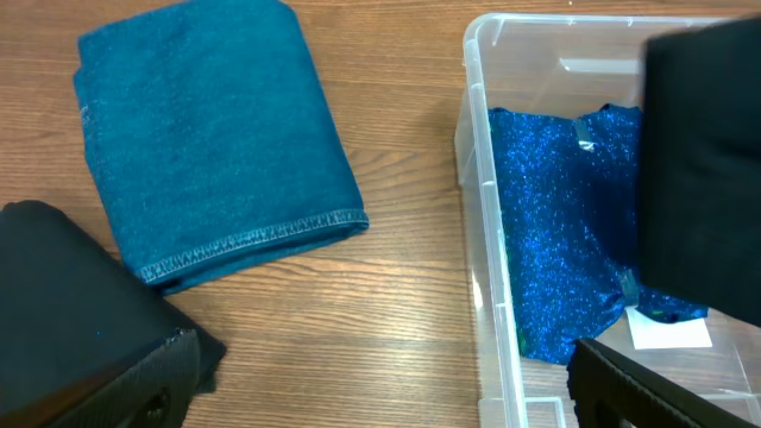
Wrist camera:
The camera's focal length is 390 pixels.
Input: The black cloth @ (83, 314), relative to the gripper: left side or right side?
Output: left
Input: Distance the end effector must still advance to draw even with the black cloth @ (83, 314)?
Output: 16.0 cm
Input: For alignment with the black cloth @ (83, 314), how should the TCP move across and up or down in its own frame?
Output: left: 23.0 cm, down: 12.7 cm
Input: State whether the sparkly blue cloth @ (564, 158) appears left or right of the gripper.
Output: right
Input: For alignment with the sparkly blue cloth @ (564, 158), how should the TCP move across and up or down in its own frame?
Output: right: 16.7 cm, down: 3.7 cm
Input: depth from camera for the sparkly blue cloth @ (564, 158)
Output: 35.4 cm
